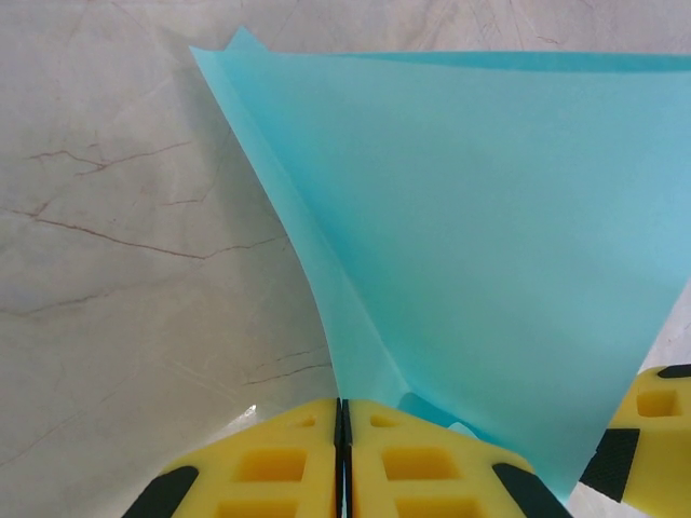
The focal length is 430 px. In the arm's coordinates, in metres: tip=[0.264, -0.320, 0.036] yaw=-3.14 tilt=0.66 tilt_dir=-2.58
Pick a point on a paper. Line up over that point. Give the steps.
Paper: at (510, 261)
Spot straight below the gripper: (304, 391)
Error right in the picture ~ 0.034 m
Error up in the picture ~ 0.035 m
Picture right, in the arm's axes = (cos(yaw), sin(yaw)) = (cos(-3.14), sin(-3.14)) = (-1.000, -0.002)
Picture up, in the arm's axes = (-sin(yaw), cos(yaw)) = (0.002, -1.000)
Move = error right * picture right + error up * picture up = 0.034 * (-1.000, -0.002) + 0.035 * (0.002, -1.000) = (-0.034, -0.035) m
New position = tip + move = (0.264, -0.320) + (-0.034, -0.035) = (0.230, -0.355) m
Distance to move = sqrt((-0.034)**2 + (-0.035)**2) = 0.049 m
Lined up already (within 0.02 m)? 0.049 >= 0.02, so no
